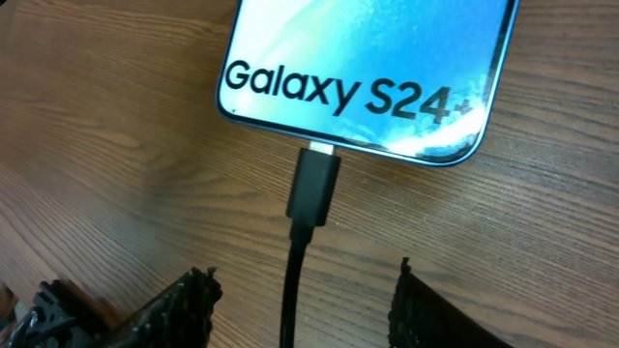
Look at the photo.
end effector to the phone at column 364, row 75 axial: 2.4 centimetres
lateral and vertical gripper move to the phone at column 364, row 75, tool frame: right by 1.7 centimetres, up by 5.9 centimetres
